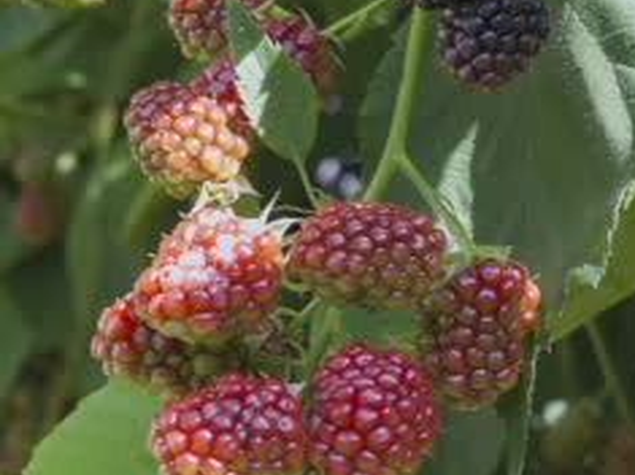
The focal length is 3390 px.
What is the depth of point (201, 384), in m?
0.471
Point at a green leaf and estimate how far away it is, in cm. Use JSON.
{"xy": [568, 90], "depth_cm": 51.8}
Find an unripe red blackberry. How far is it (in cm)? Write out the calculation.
Position in the image: (368, 255)
Opposite edges: (290, 252), (444, 255)
Size in pixels = √((444 - 290)² + (255 - 252)²) = 154 px
Physical size ≈ 2.1 cm
Distance from the camera = focal length · physical size / size in pixels = 3390 · 2.1 / 154 = 46.2 cm
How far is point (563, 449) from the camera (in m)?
0.700
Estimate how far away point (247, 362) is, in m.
0.473
